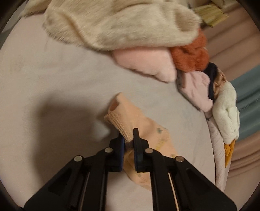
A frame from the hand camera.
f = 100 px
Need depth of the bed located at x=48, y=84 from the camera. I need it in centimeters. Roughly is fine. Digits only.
11
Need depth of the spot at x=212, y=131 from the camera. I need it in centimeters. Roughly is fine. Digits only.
45
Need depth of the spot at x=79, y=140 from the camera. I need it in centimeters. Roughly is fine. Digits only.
11
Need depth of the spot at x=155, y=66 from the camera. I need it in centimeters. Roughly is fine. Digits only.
22
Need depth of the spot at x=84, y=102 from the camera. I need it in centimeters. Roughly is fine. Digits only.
13
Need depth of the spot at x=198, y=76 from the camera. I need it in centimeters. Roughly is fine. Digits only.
39
